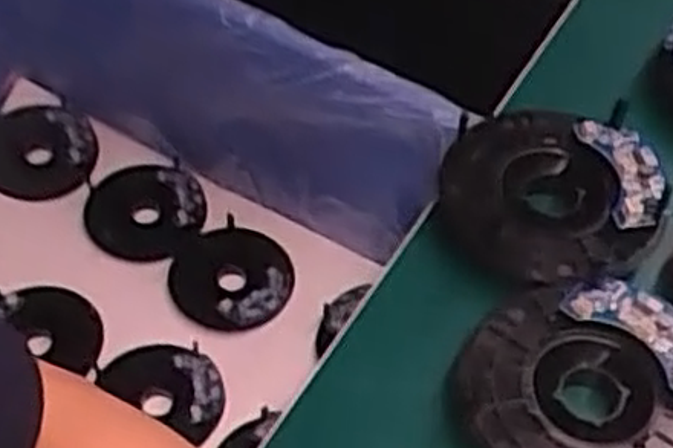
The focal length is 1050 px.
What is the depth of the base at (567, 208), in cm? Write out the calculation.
Edges: (437, 197), (670, 197)
True size: about 10.5 cm
Size in pixels = 670 - 437 = 233 px
Distance from the camera = focal length * true size / size in pixels = 1050 * 10.5 / 233 = 47.3 cm
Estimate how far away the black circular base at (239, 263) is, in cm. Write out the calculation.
Edges: (167, 276), (295, 276)
True size: about 10.8 cm
Size in pixels = 295 - 167 = 128 px
Distance from the camera = focal length * true size / size in pixels = 1050 * 10.8 / 128 = 88.6 cm
